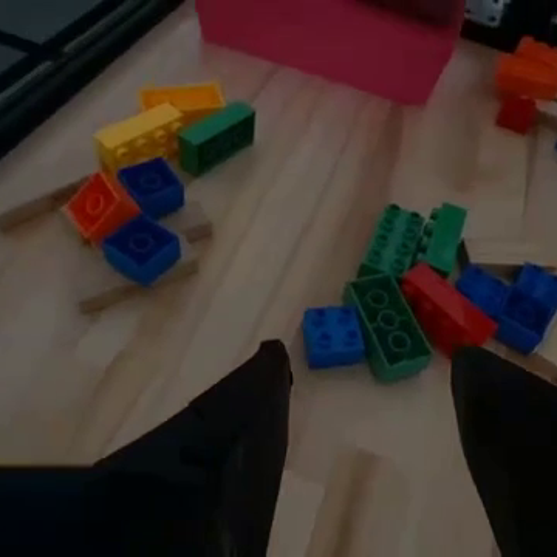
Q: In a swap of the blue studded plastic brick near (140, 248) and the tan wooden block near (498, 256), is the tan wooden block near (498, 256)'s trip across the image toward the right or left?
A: Left.
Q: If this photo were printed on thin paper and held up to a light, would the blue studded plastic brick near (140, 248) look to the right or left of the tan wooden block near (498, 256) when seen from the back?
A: Right.
